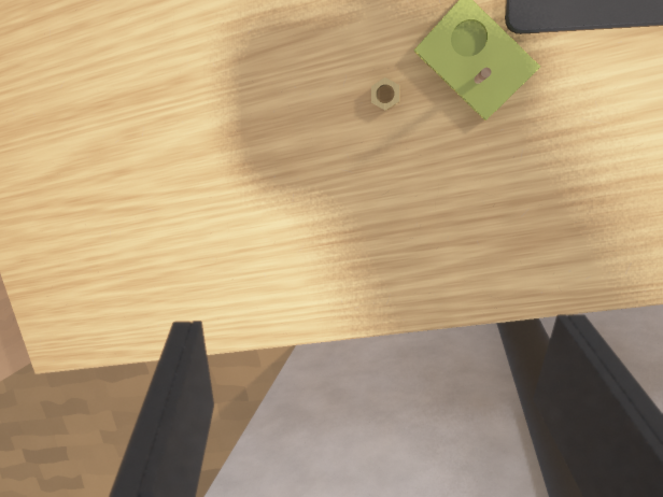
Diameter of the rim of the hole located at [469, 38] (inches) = 0.9 in
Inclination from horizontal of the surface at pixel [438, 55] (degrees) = 0 deg
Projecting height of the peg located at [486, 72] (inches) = 2.1 in
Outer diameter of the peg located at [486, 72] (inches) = 0.2 in
